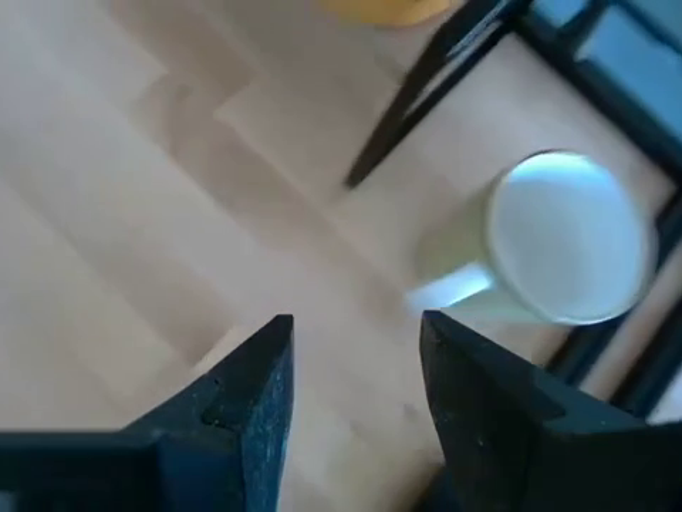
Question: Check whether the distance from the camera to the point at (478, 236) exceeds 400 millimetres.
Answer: no

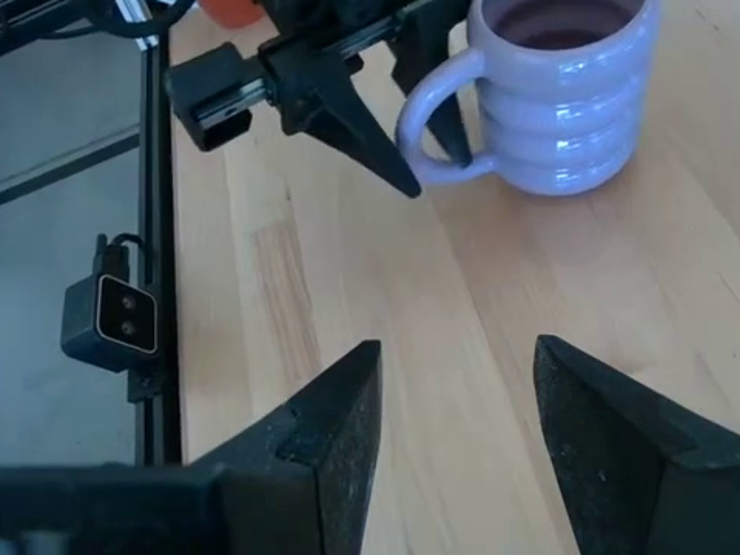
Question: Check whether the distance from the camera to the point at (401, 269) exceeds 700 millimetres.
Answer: no

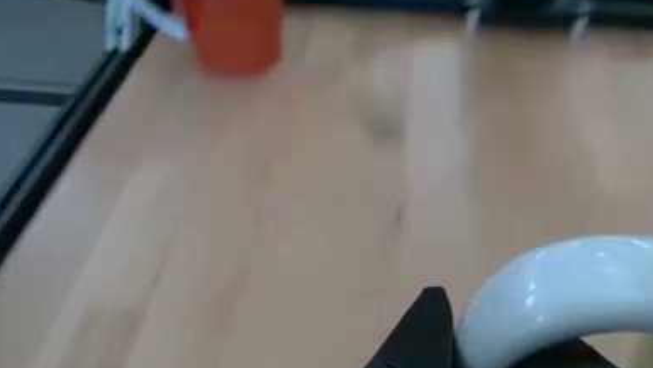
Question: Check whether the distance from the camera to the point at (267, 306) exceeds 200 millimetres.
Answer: yes

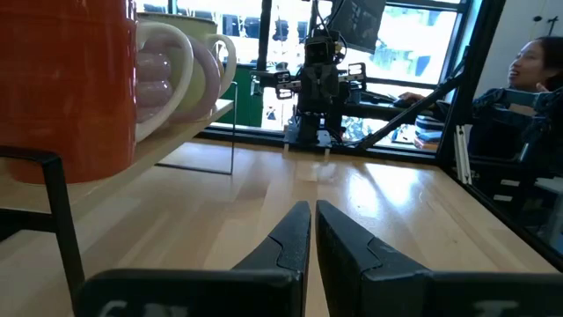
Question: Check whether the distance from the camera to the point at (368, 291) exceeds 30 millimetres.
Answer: yes

